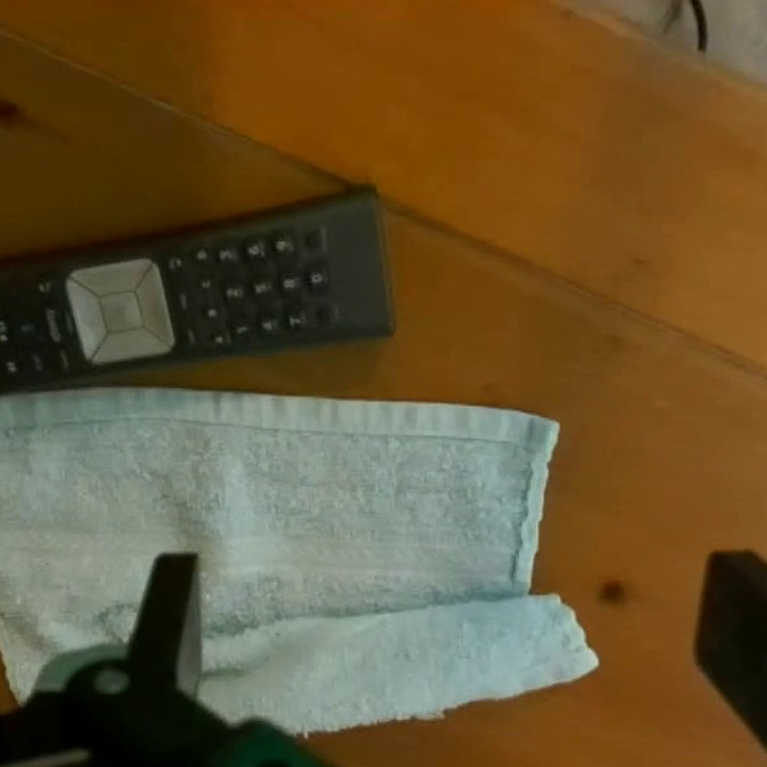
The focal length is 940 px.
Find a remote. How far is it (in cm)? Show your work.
Pixel: (248, 287)
Edges: (117, 240), (137, 370)
Size in the image = sqrt((137 - 117)**2 + (370 - 240)**2) = 132 px
True size ~ 4.6 cm
Depth = focal length * true size / size in the image = 940 * 4.6 / 132 = 32.8 cm
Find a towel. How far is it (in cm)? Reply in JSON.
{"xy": [287, 536], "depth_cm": 38.3}
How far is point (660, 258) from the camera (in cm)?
34.1
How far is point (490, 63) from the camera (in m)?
0.321
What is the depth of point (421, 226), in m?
0.341
